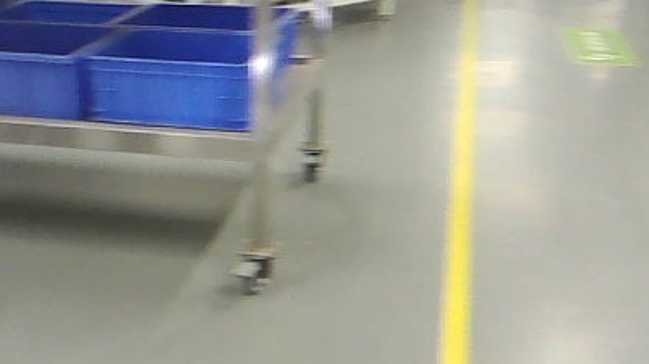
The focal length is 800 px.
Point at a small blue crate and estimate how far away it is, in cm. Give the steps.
Location: (47, 12)
Edges: (2, 10), (128, 14)
Size in pixels = sqrt((128 - 2)^2 + (14 - 10)^2) = 126 px
Actual size: about 38.6 cm
Distance = focal length * actual size / size in pixels = 800 * 38.6 / 126 = 245.1 cm
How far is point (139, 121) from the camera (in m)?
1.970
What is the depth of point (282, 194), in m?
2.503
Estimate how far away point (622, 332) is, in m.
1.795
